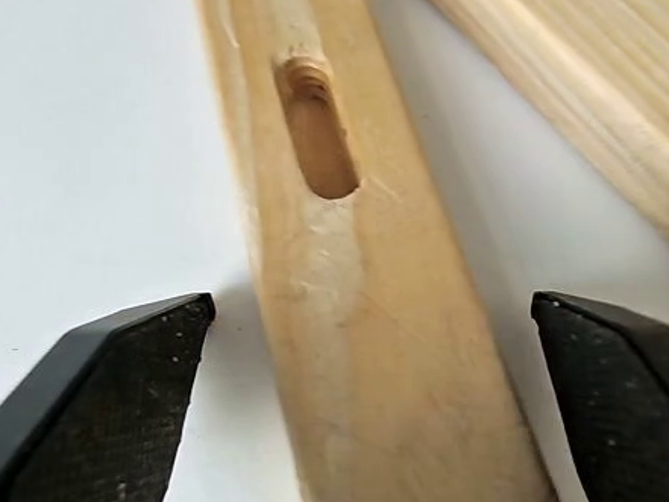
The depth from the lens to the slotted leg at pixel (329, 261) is 8.2 centimeters.
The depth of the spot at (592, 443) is 7.2 centimeters.
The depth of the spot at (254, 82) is 9.8 centimeters.
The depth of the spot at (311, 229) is 8.5 centimeters.
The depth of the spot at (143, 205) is 11.3 centimeters.
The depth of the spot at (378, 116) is 9.5 centimeters.
